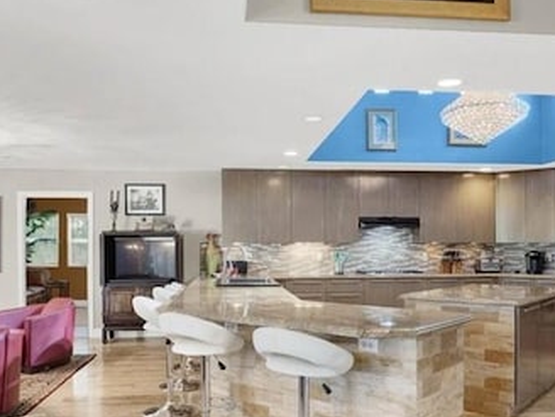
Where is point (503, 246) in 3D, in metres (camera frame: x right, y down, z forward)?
(3.30, 0.57, 7.76)

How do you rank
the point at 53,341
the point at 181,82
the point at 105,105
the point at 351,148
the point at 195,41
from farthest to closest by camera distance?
the point at 351,148 → the point at 53,341 → the point at 105,105 → the point at 181,82 → the point at 195,41

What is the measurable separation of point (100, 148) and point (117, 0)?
3.81 metres

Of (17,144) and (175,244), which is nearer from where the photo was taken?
(17,144)

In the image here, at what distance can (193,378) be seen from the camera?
4.83 meters

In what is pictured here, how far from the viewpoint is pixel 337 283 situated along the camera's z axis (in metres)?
7.11

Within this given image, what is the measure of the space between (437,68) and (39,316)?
178 inches

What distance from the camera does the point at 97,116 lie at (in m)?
4.39

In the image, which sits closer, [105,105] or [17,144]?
[105,105]

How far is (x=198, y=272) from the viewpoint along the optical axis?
7805 millimetres

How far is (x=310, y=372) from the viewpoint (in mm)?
2624

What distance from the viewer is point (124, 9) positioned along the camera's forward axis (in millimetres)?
2395

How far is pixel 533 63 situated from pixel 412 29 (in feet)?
2.95

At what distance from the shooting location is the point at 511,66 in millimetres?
3002

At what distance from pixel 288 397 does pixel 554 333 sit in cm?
270

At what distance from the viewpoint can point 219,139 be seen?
531 cm

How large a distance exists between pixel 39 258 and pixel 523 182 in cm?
932

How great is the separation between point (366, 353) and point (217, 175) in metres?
5.33

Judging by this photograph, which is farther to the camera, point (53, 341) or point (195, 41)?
point (53, 341)

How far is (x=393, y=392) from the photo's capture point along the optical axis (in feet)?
9.25

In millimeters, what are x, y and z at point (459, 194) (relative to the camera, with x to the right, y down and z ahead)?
(2594, -190, 7631)

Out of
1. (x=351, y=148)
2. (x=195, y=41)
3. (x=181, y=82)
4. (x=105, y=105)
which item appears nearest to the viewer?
(x=195, y=41)

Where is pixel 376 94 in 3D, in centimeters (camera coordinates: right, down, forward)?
(132, -150, 721)
